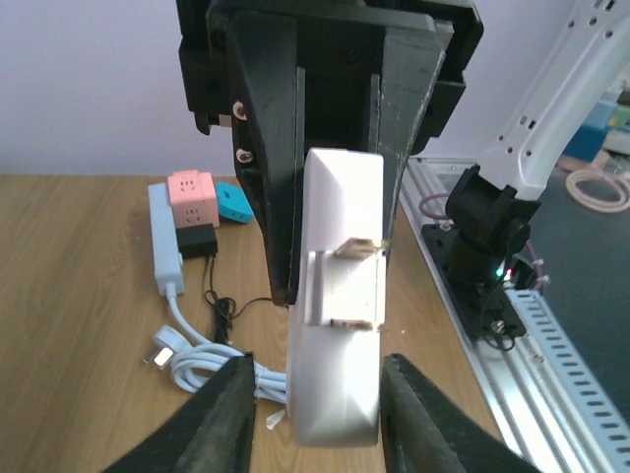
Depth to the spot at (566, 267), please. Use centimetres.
Approx. 54.0 cm.

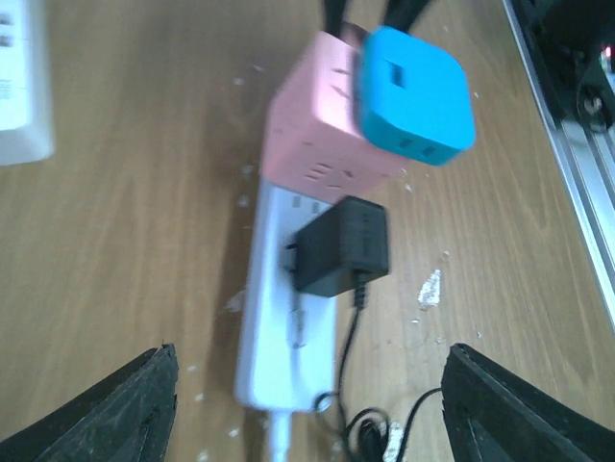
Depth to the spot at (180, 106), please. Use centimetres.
Approx. 26.9 cm.

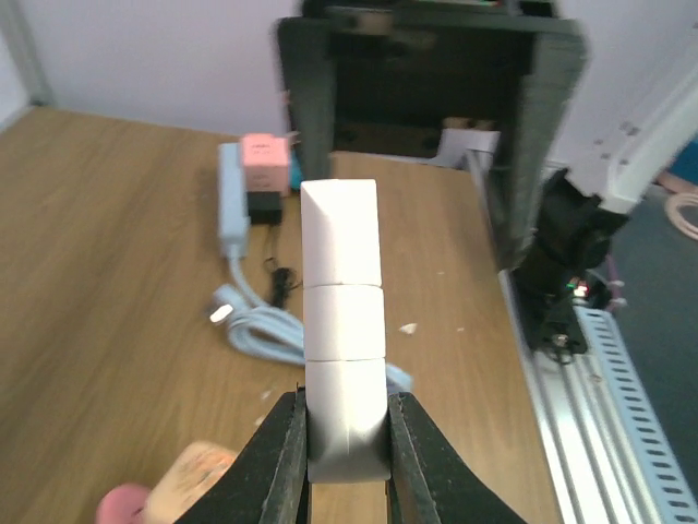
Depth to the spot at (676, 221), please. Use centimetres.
Approx. 67.2 cm.

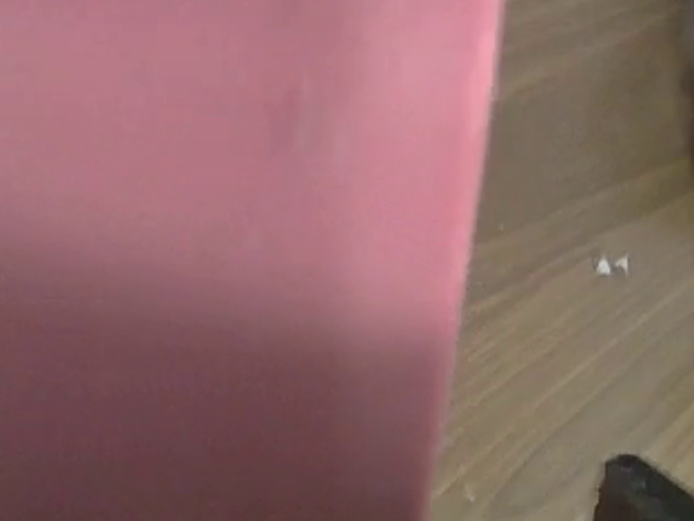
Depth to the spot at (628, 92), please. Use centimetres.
Approx. 24.7 cm.

